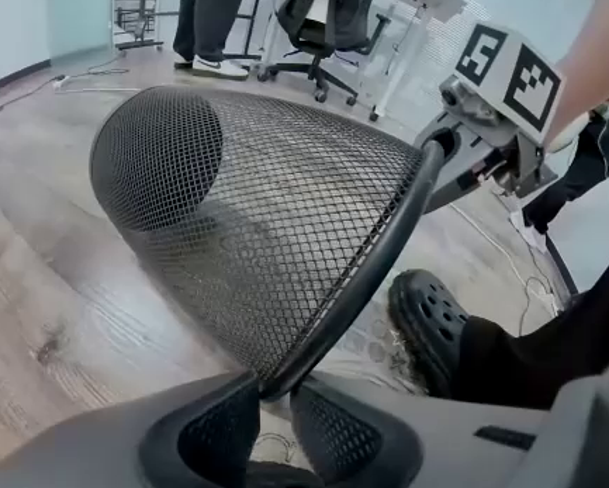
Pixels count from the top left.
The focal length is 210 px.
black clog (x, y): [435, 322]
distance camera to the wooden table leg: Wooden table leg not visible
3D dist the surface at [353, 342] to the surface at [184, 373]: 21 centimetres
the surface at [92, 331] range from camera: 16 centimetres
